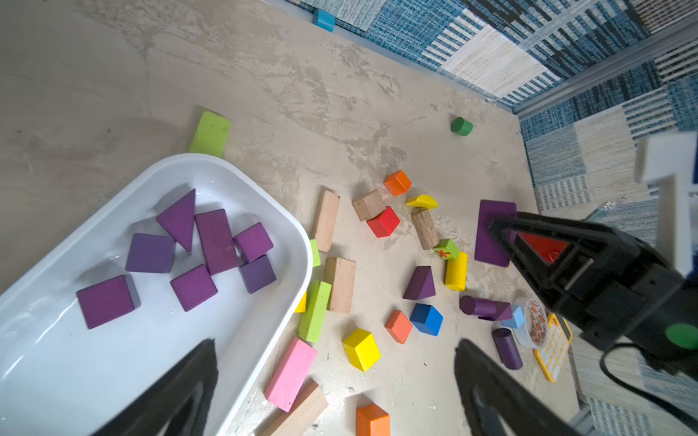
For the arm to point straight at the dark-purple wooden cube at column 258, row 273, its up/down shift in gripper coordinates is 8.3 cm down.
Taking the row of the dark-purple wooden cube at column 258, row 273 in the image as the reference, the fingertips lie below it.
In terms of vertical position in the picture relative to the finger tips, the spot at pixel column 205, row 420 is further down.
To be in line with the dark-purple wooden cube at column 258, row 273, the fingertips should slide 8.3 cm to the left.
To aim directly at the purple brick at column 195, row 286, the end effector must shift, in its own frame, down.
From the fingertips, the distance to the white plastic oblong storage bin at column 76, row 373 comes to 24.0 cm.
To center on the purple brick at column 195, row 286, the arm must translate left.
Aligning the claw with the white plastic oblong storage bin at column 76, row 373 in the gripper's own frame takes 20.7 cm to the left and 10.7 cm down.
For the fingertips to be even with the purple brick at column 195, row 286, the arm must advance 10.3 cm.
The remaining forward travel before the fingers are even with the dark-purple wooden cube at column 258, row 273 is 14.1 cm.
